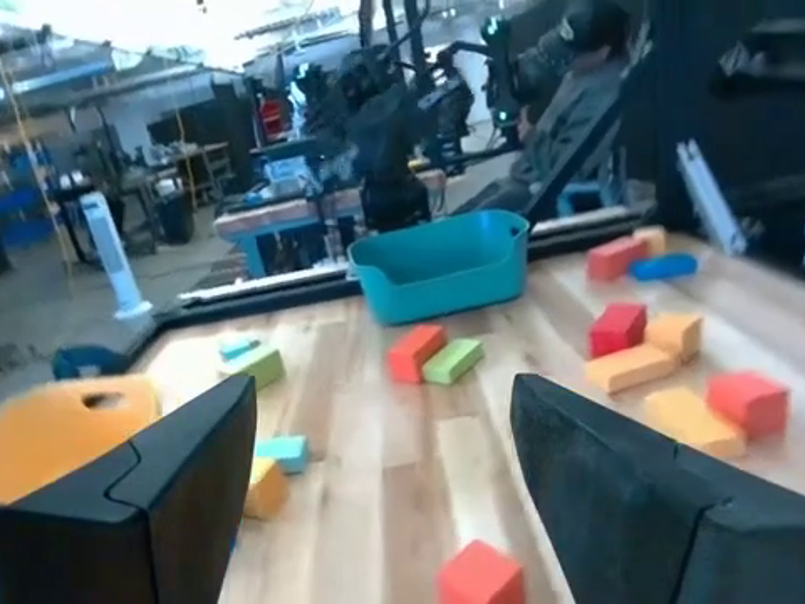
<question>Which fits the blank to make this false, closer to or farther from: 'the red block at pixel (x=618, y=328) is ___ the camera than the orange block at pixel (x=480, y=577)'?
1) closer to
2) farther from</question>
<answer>1) closer to</answer>
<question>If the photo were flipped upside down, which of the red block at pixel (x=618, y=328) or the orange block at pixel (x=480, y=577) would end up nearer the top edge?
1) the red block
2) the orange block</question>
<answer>2) the orange block</answer>
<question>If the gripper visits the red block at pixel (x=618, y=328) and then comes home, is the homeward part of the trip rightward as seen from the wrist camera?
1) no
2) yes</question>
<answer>1) no</answer>
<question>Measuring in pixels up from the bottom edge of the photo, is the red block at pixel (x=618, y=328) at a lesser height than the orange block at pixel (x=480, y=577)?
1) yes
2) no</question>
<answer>2) no</answer>
